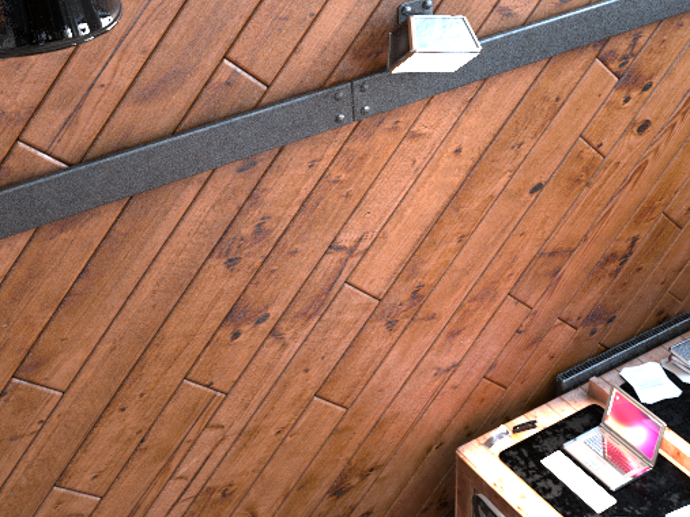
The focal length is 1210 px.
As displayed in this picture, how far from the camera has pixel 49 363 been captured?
4.62m

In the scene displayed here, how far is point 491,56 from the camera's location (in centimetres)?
504

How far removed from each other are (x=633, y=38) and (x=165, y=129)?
91.5 inches

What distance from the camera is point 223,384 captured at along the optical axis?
5.15 metres

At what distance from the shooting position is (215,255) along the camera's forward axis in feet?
15.8

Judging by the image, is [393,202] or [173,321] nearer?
[173,321]

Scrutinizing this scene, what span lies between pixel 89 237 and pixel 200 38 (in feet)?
2.68

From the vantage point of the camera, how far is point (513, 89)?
5.27 m

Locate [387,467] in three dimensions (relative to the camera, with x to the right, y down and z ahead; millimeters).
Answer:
(212, 1053, 6034)

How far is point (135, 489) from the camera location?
5.16 m

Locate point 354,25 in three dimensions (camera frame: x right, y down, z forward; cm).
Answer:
(4, -88, 466)

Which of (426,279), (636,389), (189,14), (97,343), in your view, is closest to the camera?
(189,14)

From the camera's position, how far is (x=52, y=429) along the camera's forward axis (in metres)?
4.77

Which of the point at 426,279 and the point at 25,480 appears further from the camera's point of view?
the point at 426,279

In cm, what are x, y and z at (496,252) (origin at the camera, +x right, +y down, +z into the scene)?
(72, -3, 572)

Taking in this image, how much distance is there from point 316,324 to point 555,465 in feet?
5.01

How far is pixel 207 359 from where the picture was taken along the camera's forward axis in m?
5.04

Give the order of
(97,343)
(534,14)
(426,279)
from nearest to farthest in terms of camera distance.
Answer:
(97,343) → (534,14) → (426,279)

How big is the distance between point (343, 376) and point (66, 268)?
1548 mm

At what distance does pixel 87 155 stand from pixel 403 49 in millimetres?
1230

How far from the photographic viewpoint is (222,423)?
17.2ft

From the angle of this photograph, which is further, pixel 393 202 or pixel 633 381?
pixel 633 381

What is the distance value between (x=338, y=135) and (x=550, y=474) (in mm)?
2141
